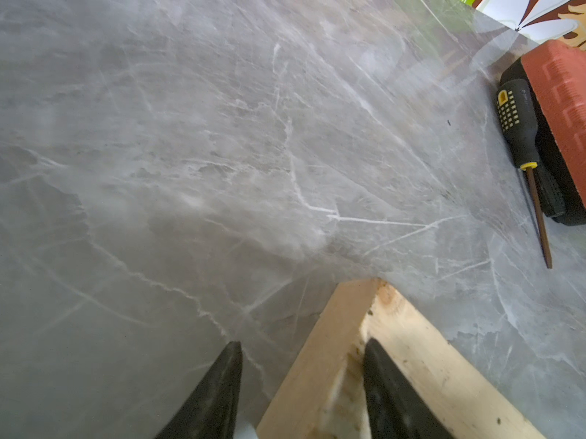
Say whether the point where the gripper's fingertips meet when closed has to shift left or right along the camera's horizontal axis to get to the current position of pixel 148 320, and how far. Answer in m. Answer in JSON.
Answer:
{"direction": "left", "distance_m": 0.066}

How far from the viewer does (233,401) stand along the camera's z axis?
87 millimetres

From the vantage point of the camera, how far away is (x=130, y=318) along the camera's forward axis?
4.22 inches

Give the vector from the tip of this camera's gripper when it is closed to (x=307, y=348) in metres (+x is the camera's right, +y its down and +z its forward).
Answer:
(0.004, 0.010, 0.027)

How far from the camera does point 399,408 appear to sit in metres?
0.063

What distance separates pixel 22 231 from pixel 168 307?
0.063 metres

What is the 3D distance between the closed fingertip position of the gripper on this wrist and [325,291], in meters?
0.050

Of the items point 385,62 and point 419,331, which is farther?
point 385,62

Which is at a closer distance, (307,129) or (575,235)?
(307,129)

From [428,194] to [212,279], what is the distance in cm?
17.4

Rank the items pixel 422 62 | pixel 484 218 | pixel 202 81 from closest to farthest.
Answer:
pixel 202 81, pixel 484 218, pixel 422 62

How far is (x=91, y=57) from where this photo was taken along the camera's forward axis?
0.131m

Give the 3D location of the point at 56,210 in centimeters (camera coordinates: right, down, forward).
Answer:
(-10.0, -0.4, 10.8)

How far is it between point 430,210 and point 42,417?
23.5 centimetres

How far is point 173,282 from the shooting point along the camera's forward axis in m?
0.116

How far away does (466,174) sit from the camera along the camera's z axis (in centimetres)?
22.4

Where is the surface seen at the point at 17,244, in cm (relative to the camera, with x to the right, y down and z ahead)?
(-10.9, 0.9, 10.1)

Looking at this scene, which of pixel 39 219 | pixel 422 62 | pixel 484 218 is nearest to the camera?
pixel 39 219

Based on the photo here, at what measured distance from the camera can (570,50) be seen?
25.6 cm

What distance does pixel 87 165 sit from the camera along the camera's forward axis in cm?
11.7

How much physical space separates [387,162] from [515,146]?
181 mm

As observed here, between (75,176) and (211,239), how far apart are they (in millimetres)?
64

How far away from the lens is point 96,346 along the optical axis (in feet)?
0.331

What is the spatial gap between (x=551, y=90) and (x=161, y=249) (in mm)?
386

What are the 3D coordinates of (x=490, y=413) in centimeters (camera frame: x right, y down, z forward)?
(9.2, 8.4, 11.3)

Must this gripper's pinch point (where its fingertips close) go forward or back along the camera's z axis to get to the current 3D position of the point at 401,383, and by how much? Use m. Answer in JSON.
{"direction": "back", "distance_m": 0.025}

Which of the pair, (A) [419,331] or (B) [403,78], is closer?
(A) [419,331]
